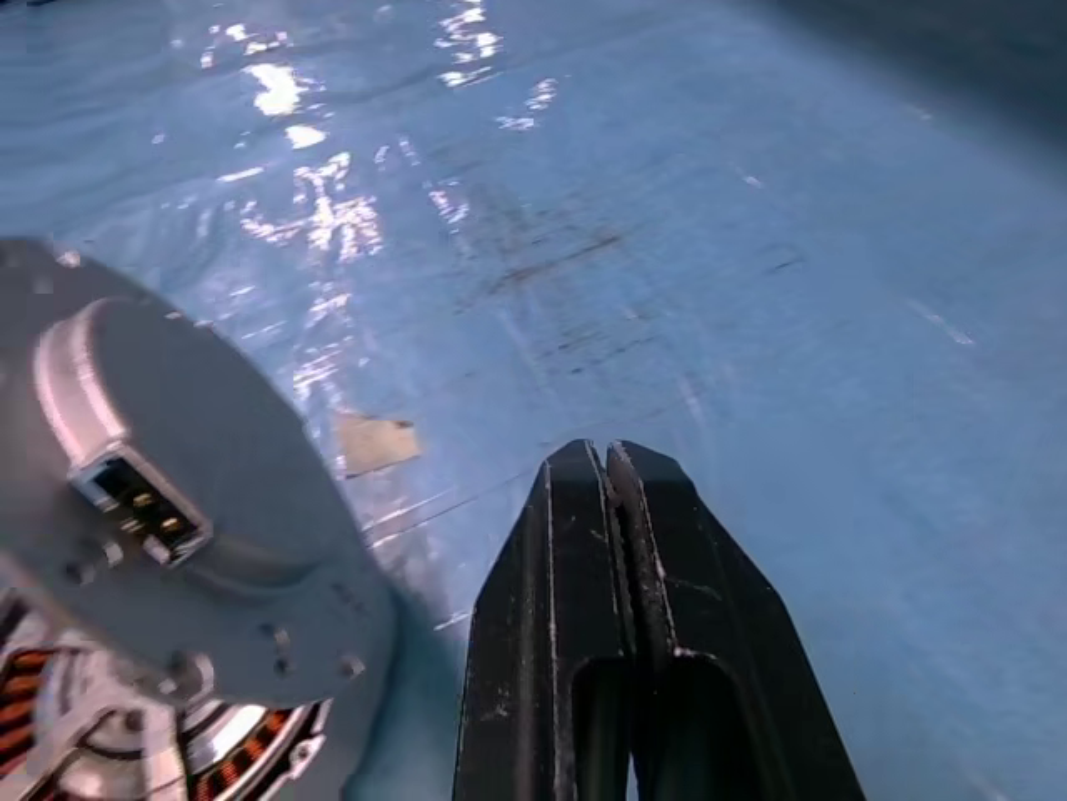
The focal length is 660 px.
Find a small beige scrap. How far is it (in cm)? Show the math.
Pixel: (375, 443)
Edges: (340, 445), (414, 428)
Size in the image = √((414 - 340)² + (445 - 428)²) = 76 px
Actual size ≈ 2.4 cm
Distance = focal length × actual size / size in the image = 660 × 2.4 / 76 = 20.8 cm
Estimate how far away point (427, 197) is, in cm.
28.8
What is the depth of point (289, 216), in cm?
29.6
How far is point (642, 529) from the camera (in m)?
0.074
